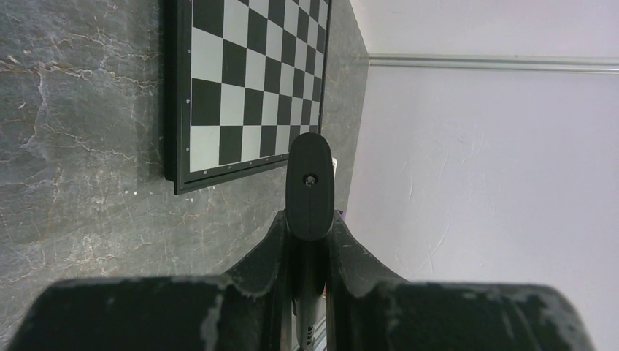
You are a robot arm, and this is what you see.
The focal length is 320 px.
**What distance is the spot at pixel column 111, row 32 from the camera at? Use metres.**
Approximately 0.191 m.

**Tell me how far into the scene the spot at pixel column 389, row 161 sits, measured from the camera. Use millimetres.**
897 mm from the camera.

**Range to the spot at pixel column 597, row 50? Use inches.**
Its depth is about 28.0 in.

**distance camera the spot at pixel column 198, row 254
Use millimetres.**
Approximately 299 mm.

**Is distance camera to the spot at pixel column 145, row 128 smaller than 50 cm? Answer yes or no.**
Yes

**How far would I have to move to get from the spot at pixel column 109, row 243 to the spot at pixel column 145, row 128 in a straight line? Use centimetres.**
Roughly 8.2 cm.

